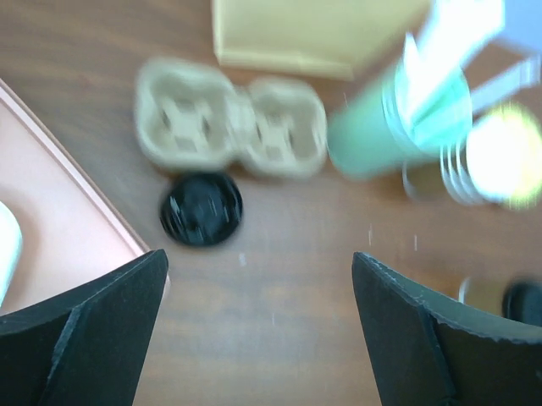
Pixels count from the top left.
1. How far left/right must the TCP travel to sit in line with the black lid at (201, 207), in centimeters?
left: 7.4
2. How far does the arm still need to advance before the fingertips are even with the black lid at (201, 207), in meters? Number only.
0.164
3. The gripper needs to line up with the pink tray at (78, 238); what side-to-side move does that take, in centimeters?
left: 20.6
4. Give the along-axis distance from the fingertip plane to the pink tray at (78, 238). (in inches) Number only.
5.1
